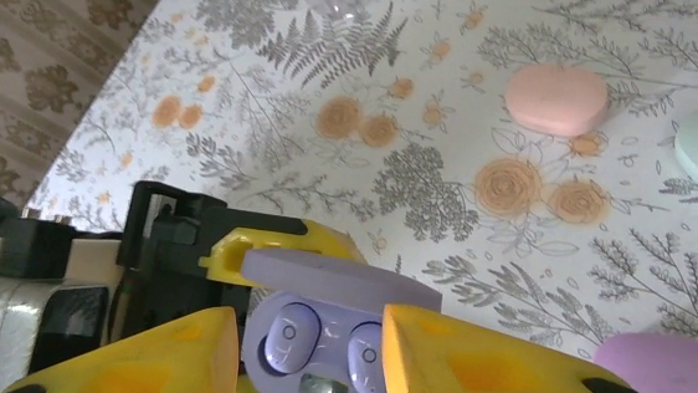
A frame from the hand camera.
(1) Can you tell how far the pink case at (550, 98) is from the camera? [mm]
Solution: 299mm
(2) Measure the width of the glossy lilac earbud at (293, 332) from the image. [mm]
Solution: 15mm
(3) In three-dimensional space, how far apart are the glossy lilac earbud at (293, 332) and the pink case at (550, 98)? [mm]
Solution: 232mm
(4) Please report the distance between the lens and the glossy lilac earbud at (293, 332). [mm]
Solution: 152mm
